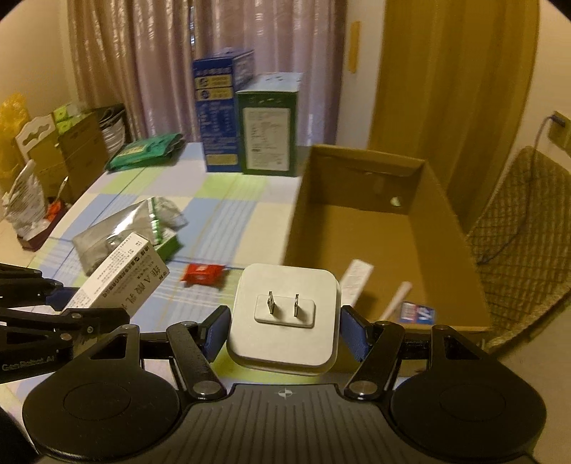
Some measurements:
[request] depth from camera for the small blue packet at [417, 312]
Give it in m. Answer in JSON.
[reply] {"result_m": 0.324}
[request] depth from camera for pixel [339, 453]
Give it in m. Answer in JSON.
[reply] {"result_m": 0.038}
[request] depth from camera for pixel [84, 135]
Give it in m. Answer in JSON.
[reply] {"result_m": 1.024}
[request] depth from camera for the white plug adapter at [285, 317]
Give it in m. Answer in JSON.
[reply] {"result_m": 0.116}
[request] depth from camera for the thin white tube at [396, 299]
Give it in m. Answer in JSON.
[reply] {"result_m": 0.371}
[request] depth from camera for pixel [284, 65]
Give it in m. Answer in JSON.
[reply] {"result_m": 1.211}
